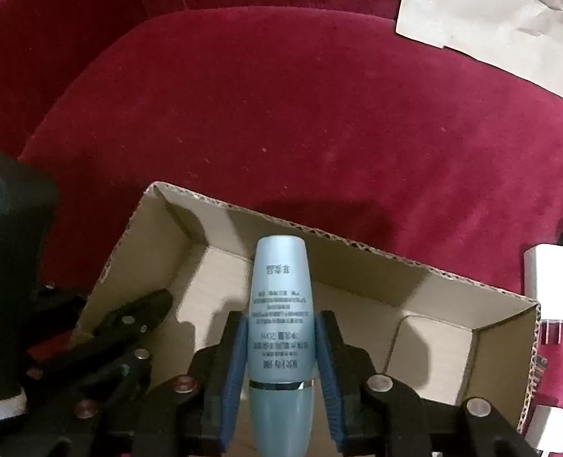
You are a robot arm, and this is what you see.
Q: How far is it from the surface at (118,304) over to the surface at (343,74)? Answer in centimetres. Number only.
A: 26.1
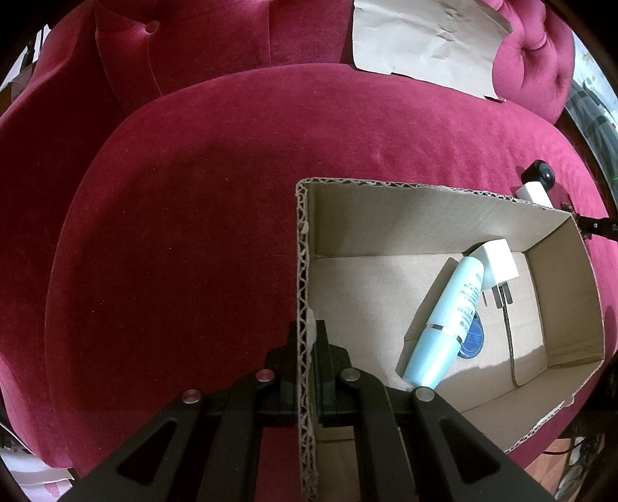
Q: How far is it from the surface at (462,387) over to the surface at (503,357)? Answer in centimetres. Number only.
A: 4.5
